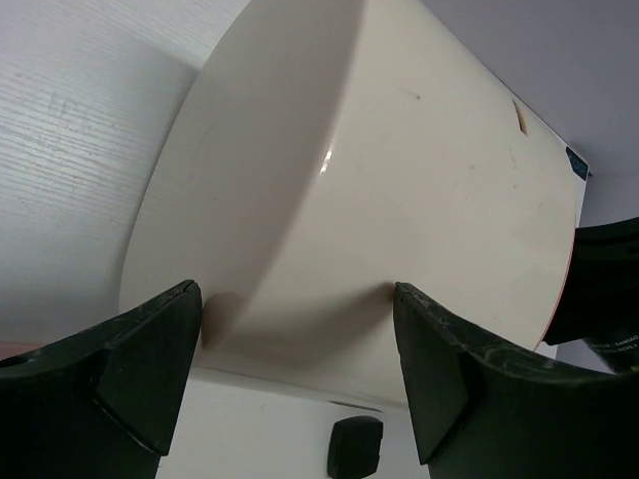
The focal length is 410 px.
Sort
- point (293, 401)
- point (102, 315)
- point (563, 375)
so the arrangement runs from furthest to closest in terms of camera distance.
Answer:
point (293, 401)
point (102, 315)
point (563, 375)

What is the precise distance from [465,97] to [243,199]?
0.096m

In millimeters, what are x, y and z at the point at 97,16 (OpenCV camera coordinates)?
(-166, -167, 297)

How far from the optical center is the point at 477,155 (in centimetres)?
16.4

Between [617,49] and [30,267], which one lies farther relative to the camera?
[617,49]

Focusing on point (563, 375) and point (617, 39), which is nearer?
point (563, 375)

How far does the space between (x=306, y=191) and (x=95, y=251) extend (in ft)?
0.822

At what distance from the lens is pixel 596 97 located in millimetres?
598

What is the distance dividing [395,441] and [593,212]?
2.174 feet

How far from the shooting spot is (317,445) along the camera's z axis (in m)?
0.447

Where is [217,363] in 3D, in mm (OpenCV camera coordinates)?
(-36, 43, 139)

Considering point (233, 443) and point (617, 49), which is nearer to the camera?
point (233, 443)

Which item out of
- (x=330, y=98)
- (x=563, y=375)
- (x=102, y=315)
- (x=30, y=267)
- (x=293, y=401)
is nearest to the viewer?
(x=563, y=375)

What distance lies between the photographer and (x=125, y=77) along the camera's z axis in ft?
1.021

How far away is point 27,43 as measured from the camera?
273mm

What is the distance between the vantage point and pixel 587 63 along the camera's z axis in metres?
0.531

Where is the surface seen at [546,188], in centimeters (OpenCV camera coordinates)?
(11.1, -2.5, 19.8)

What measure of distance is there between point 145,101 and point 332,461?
415 mm

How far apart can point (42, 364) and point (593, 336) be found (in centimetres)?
30.8

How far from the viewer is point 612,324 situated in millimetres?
253

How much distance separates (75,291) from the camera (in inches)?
11.77

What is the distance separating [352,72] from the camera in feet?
0.415

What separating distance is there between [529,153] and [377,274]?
107 mm
